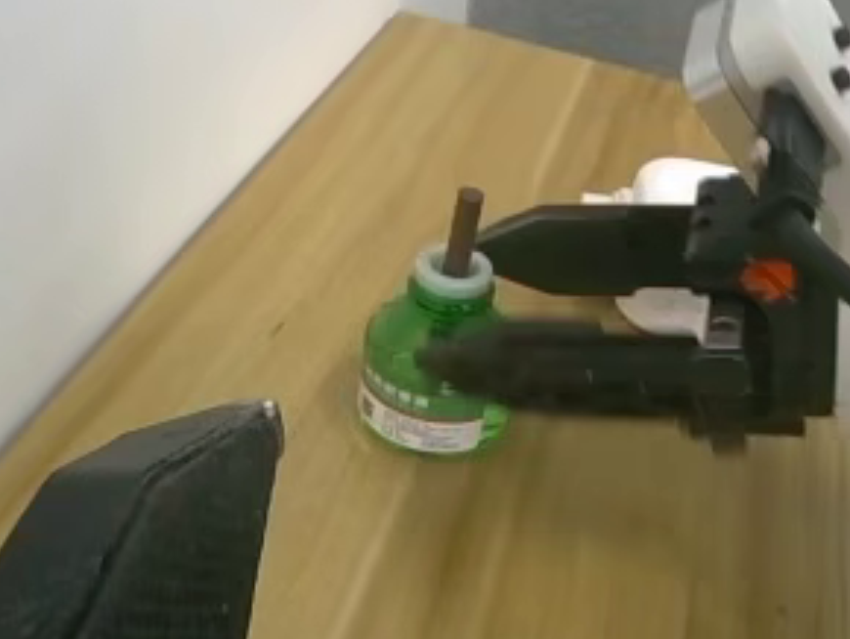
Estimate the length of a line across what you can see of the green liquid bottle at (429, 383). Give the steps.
True span ~ 5.6 cm
Edges: (419, 258), (436, 456)
Apparent span = sqrt((436 - 419)**2 + (456 - 258)**2) = 199 px
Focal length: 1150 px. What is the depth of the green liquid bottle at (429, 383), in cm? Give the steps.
Distance from the camera = focal length * true span / apparent span = 1150 * 5.6 / 199 = 32.4 cm
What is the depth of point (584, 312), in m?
0.378
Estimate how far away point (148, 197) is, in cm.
34.4
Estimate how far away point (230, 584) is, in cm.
8.9
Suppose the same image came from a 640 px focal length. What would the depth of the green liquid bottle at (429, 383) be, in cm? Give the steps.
Distance from the camera = focal length * true span / apparent span = 640 * 5.6 / 199 = 18.0 cm
